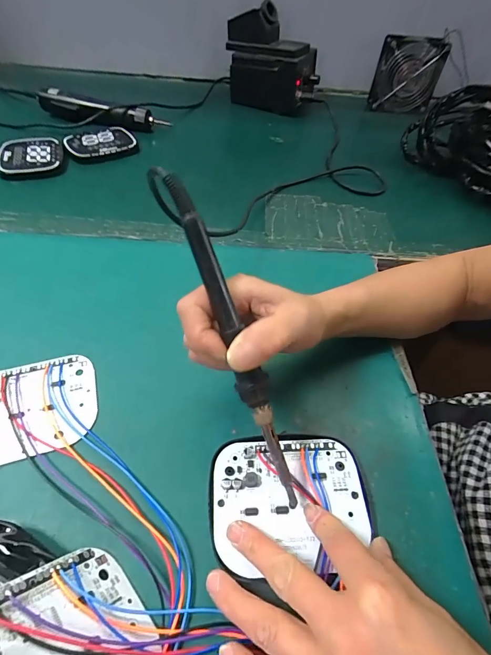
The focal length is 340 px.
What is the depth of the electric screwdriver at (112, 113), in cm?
59.8
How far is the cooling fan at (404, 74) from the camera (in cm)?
67.7
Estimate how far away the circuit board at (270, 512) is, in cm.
24.0
